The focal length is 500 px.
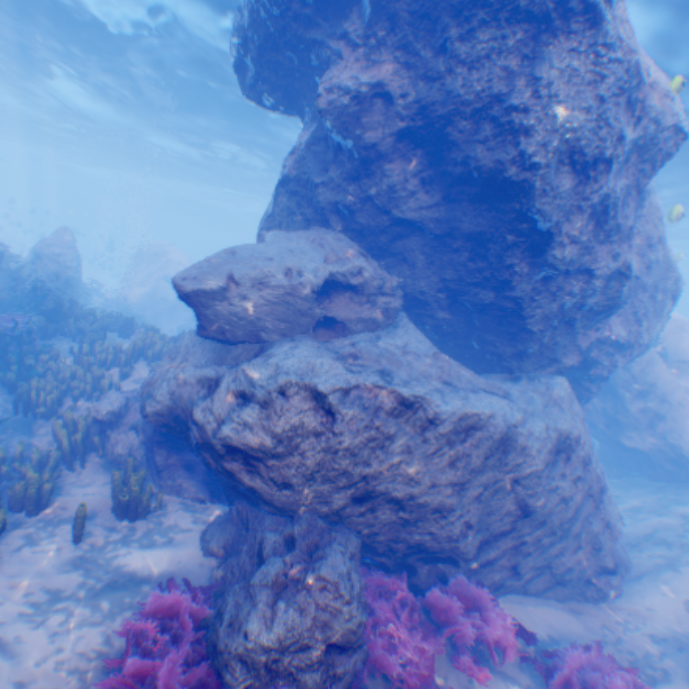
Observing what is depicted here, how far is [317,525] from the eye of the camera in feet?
22.2

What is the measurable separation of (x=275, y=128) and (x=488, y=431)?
23.5 metres

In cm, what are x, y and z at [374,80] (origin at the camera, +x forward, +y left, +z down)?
(808, -49, -446)

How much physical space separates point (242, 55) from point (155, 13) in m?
9.67

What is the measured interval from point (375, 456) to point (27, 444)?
23.5ft

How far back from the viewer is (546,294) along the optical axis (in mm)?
9062

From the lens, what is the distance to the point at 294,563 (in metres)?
6.09

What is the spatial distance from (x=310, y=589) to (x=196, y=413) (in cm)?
268

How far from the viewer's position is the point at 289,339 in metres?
8.29

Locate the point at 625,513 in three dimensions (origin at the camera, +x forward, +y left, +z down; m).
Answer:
(13.74, -6.95, 4.12)

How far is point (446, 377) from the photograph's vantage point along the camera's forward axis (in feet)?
27.5

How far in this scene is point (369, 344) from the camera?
27.9ft

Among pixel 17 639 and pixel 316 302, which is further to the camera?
pixel 316 302

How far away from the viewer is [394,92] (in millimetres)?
8139

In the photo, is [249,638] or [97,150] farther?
[97,150]

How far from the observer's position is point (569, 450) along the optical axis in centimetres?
878

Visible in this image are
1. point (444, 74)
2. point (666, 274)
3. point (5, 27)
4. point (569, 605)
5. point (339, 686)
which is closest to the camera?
point (339, 686)

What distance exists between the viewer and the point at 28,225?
53.3 m

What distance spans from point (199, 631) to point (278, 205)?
310 inches

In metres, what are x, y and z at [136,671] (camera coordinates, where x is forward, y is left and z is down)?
(5.16, 2.09, 3.22)

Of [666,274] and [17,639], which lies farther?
[666,274]

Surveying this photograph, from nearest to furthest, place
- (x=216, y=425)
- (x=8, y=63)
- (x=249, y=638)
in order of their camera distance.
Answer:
(x=249, y=638), (x=216, y=425), (x=8, y=63)

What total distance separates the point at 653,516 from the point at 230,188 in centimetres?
4281
